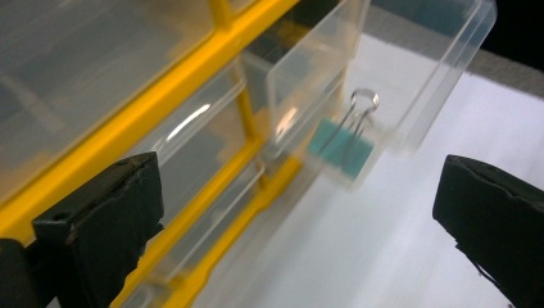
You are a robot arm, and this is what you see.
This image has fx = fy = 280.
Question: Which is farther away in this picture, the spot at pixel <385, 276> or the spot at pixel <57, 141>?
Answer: the spot at pixel <385, 276>

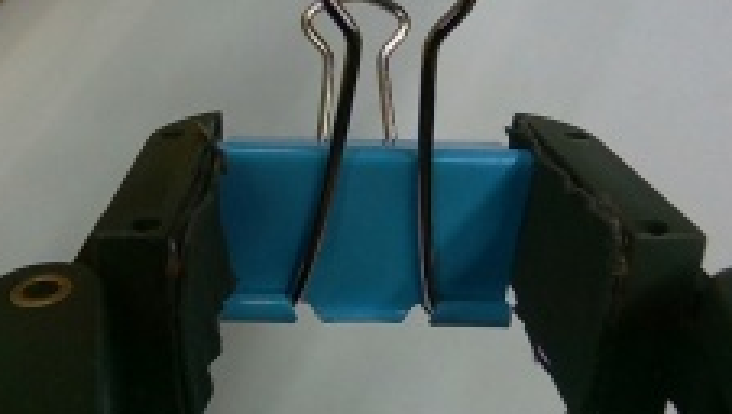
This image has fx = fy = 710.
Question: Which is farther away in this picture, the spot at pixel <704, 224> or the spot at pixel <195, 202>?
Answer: the spot at pixel <704, 224>

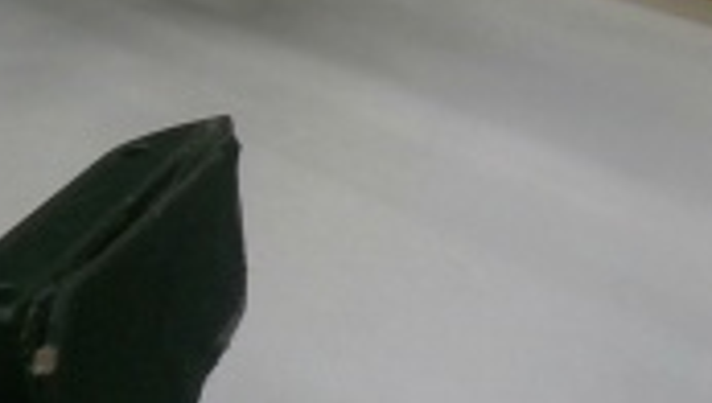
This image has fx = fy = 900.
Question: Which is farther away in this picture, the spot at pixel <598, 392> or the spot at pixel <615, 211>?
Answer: the spot at pixel <615, 211>

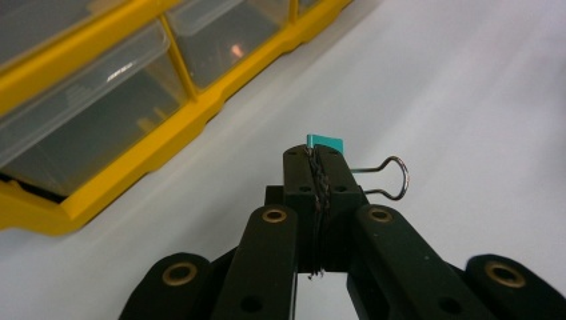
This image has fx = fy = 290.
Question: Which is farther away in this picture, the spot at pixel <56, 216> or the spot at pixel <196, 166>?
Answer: the spot at pixel <196, 166>

